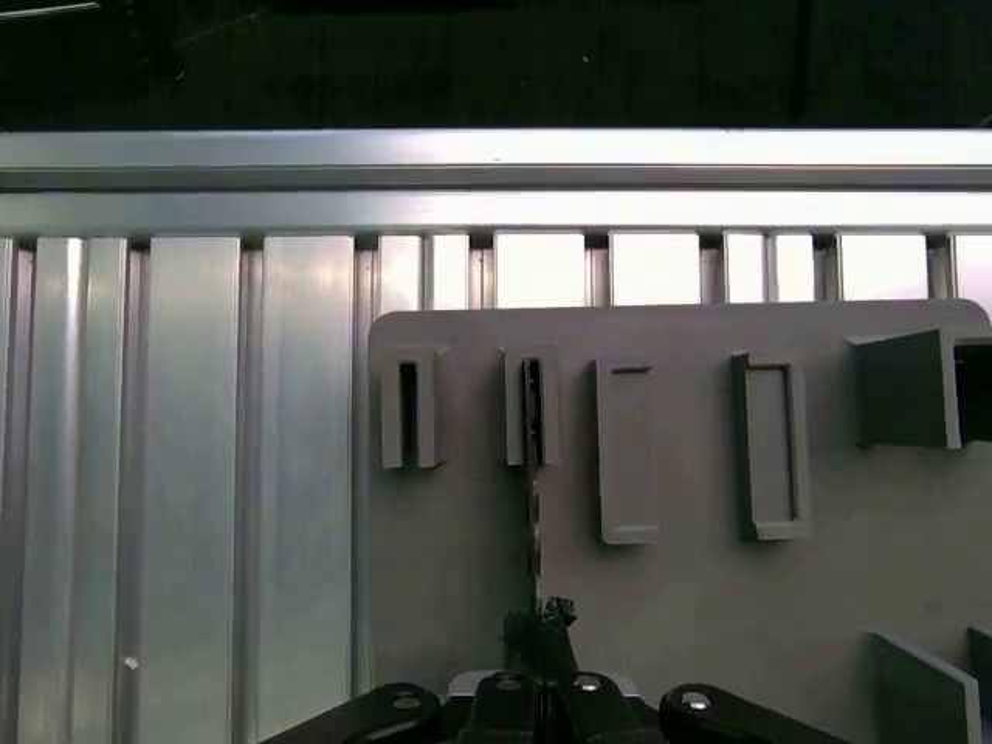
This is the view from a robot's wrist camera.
Need the grey holder block at (769,383)'s length. Answer in centimeters.
5.6
In this picture, how far from the camera is the grey holder block at (769,383)? Answer in centimeters.
19.2
